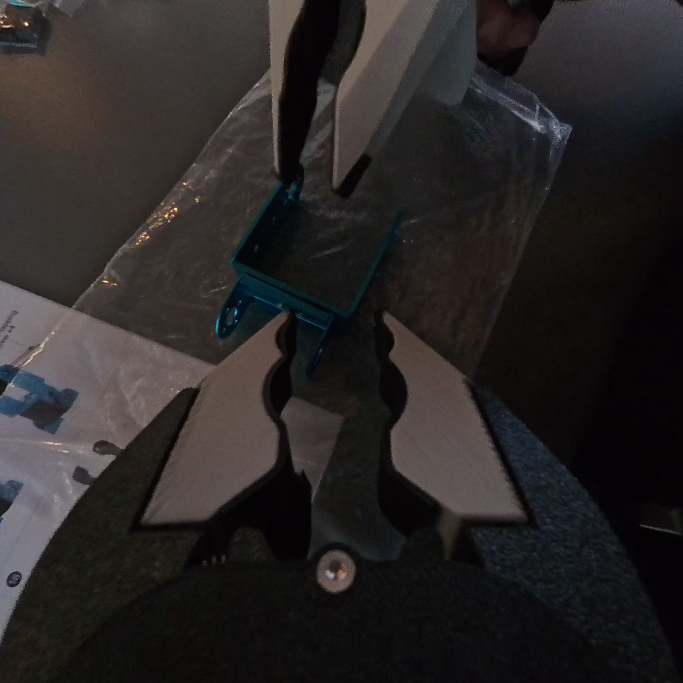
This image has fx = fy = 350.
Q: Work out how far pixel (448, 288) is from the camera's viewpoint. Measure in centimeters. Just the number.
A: 17.4
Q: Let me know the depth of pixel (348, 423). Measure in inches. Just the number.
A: 6.0
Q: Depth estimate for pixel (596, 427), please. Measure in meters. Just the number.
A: 0.158
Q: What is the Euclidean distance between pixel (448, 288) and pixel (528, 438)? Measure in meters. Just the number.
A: 0.108
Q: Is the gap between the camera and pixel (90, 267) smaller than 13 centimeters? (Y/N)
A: N
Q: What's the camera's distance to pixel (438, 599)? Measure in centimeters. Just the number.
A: 4.8
